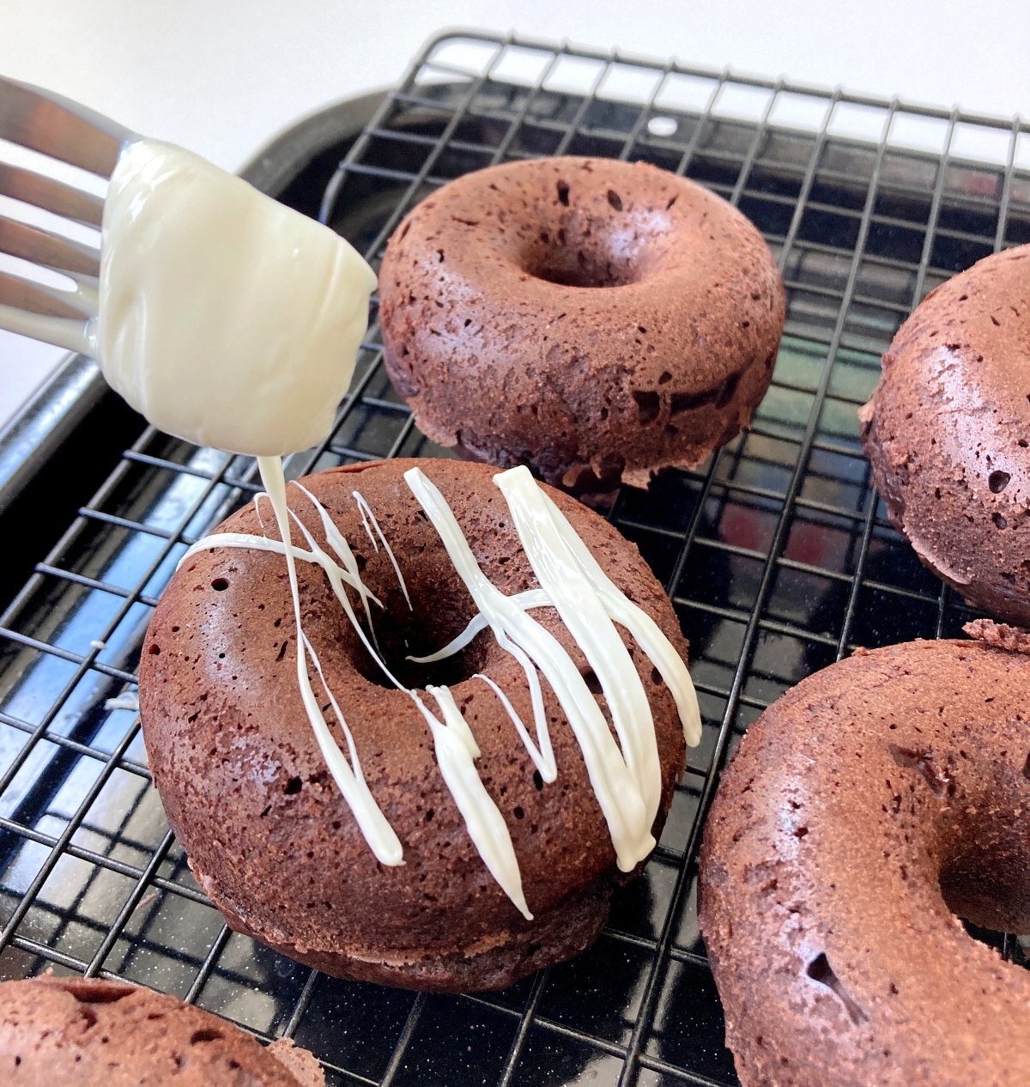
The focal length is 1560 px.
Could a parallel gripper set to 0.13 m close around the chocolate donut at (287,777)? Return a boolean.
true
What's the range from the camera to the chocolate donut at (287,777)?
0.204 m
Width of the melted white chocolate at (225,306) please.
0.032 m
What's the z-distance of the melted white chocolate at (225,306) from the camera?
0.188 m
